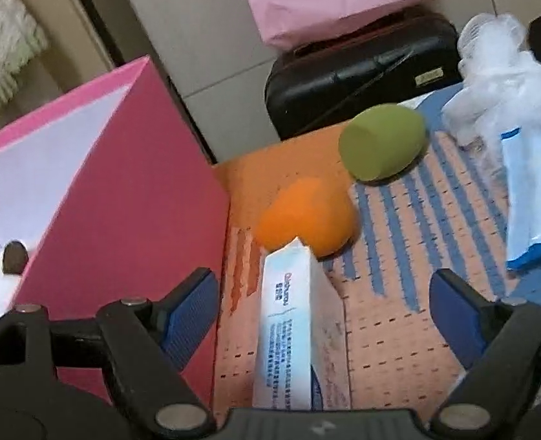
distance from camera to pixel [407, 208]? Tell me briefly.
Roughly 243 mm from the viewpoint.
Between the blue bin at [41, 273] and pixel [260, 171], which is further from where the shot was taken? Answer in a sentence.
I can't spot any blue bin.
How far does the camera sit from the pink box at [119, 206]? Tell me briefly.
Looks like 184 mm.
